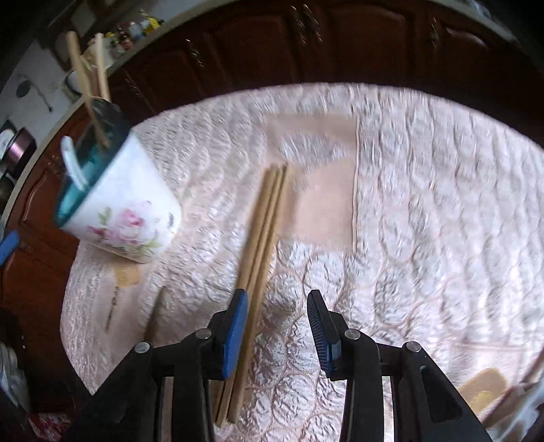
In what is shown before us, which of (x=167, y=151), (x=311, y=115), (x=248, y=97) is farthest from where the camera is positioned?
(x=167, y=151)

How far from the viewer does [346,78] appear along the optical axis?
0.544m

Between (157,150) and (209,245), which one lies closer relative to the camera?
(209,245)

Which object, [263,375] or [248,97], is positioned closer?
[263,375]

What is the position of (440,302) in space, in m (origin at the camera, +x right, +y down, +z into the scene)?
(0.124, 0.047, 0.115)

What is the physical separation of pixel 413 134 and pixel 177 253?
0.861 ft

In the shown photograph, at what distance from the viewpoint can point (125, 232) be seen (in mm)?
151

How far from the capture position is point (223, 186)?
21.4cm

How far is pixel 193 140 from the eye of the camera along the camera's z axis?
0.784 feet

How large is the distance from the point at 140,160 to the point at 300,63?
700 mm

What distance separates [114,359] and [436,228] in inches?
14.01

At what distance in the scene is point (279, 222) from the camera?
7.00 inches

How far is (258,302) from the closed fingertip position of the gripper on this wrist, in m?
0.030

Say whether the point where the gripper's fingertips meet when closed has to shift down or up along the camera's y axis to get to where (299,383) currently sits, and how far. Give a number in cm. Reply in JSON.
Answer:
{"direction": "down", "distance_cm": 6.4}

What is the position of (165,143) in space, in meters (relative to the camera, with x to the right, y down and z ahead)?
(-0.163, -0.143, 0.253)

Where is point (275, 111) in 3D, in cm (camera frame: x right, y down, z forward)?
(-0.1, -13.9, 19.6)

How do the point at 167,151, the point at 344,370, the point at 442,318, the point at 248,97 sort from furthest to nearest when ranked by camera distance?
1. the point at 167,151
2. the point at 248,97
3. the point at 442,318
4. the point at 344,370

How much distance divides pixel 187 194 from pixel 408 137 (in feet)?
0.808

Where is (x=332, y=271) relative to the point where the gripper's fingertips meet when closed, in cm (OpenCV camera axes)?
(4.1, -1.3, 2.1)

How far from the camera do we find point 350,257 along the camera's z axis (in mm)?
151

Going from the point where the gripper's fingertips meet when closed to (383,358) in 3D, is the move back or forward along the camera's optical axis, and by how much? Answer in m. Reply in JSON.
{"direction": "back", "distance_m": 0.063}

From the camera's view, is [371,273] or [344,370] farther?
[371,273]

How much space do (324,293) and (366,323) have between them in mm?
38

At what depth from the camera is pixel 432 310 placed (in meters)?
0.115

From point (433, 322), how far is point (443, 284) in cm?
3.1

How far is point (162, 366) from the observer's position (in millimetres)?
61

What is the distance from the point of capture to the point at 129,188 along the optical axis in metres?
0.135
